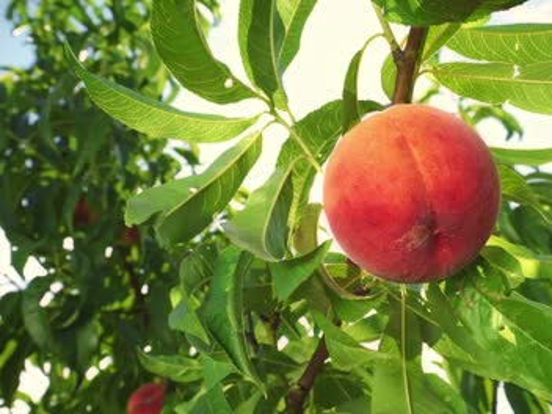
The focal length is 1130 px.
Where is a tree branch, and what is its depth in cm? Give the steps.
Location: (408, 65)
Endpoints: (399, 102), (417, 27)
Apparent size = sqrt((417 - 399)^2 + (102 - 27)^2) = 77 px
Actual size: about 3.2 cm
Depth = focal length * actual size / apparent size = 1130 * 3.2 / 77 = 47.0 cm
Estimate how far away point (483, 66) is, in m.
0.498
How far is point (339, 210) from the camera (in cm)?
45.1
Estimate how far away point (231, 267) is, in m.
0.473
